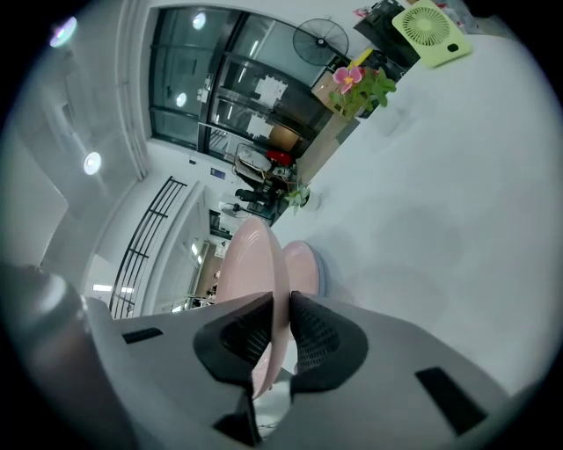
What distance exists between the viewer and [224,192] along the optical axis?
5.015 metres

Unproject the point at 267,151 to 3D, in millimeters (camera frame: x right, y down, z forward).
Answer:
(-535, -2274, 3583)

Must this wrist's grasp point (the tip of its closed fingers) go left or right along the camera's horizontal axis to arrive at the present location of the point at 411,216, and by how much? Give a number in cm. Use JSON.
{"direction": "right", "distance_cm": 21.9}

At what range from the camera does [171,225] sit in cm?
346.8

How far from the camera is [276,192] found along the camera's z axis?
394.9 cm

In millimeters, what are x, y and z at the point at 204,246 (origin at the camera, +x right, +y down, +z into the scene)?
(-4652, 989, 6932)

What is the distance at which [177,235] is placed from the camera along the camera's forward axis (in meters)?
3.532

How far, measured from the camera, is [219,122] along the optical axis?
2.949 meters

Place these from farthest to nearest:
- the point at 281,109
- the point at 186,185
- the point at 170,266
the point at 186,185, the point at 170,266, the point at 281,109

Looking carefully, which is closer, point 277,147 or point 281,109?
point 281,109

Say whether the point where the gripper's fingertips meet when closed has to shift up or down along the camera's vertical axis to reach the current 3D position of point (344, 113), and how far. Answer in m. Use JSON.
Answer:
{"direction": "up", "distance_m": 2.135}

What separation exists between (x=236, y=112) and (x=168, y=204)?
3919 millimetres

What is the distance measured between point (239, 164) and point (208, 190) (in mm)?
2324

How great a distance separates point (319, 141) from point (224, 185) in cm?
365.1

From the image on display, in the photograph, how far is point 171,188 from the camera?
4215 millimetres

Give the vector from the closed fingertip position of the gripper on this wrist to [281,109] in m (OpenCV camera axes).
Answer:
(-0.097, -3.001, 2.541)

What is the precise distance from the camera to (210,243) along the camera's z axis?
716.7 centimetres

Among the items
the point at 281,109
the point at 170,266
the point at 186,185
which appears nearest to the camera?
the point at 281,109

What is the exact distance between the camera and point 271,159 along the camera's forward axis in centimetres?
355.8

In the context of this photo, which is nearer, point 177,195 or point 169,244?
point 169,244

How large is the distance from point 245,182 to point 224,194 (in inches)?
60.22

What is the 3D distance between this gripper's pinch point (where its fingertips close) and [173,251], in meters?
5.056

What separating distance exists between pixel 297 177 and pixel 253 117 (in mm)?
2022

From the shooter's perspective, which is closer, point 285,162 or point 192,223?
point 285,162

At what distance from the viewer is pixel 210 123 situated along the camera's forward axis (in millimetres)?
2937

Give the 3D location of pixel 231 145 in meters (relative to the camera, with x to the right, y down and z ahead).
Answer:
(-1.686, -2.604, 3.600)

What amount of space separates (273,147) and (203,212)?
15.980ft
